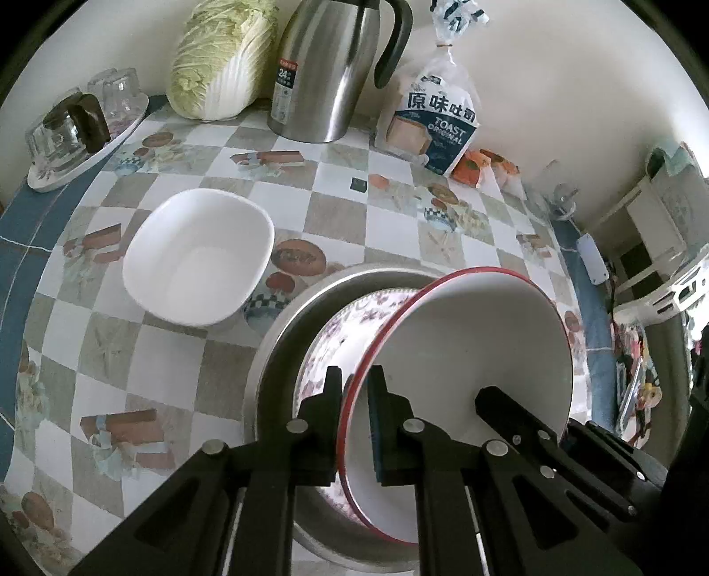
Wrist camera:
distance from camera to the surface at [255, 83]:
265 mm.
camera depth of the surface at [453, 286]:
100 mm.
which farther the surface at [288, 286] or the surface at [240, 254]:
The surface at [288, 286].
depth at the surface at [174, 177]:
249 mm.
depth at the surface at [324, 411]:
85 mm.
